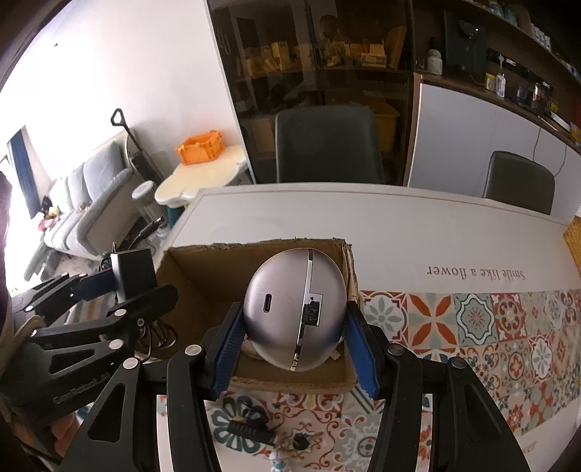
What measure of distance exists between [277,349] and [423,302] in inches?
12.67

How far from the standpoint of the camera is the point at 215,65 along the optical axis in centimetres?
99.3

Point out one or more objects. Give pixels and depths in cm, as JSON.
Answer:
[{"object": "round silver metal case", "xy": [294, 309], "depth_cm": 9.9}]

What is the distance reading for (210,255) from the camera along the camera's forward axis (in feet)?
0.880

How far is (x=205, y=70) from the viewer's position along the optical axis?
3.348ft

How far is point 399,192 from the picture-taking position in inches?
19.77

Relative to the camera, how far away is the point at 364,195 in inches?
20.23

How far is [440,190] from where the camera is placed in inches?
36.12

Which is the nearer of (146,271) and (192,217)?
(146,271)

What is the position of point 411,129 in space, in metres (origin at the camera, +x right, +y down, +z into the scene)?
(0.541, -0.559, 0.821)

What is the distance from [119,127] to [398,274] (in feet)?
7.787

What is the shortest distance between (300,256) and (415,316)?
0.297 m

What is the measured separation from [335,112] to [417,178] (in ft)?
1.707

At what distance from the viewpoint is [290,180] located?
84.8cm

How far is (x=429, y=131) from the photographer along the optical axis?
72.3cm

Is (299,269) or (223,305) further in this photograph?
(223,305)

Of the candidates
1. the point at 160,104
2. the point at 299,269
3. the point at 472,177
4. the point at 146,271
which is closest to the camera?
the point at 299,269

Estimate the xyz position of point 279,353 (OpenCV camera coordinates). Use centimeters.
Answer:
(-0.7, 4.9, 10.0)
